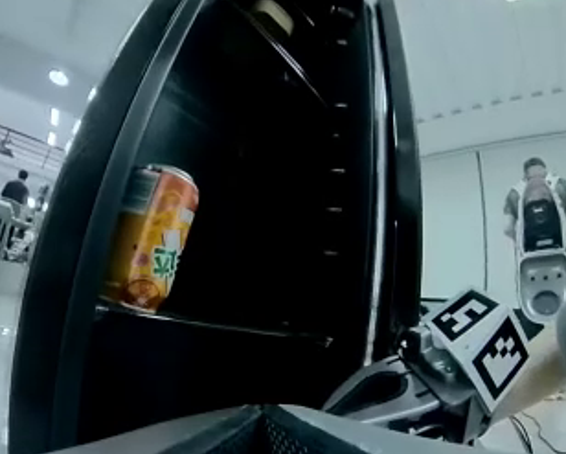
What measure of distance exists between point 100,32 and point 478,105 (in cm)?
437.4

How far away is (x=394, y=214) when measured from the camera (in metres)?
0.420

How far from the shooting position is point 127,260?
0.192m

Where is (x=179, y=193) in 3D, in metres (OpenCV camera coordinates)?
(-0.084, -0.028, 0.217)

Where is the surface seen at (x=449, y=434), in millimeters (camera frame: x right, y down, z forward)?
(157, 183, 191)

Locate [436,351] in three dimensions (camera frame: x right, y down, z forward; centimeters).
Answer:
(14.7, 11.3, 22.8)

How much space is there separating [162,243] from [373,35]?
0.628 meters

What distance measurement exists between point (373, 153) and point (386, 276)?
202 mm

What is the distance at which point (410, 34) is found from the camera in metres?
2.306

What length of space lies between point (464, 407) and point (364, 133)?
0.419 metres

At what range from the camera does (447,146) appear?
3.246 meters

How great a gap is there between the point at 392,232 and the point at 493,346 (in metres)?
0.248

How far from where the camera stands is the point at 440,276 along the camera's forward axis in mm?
3015

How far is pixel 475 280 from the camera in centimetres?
273.8

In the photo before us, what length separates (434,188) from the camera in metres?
3.357

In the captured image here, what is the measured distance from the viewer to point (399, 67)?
519 mm

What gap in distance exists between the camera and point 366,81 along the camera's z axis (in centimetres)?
50.3
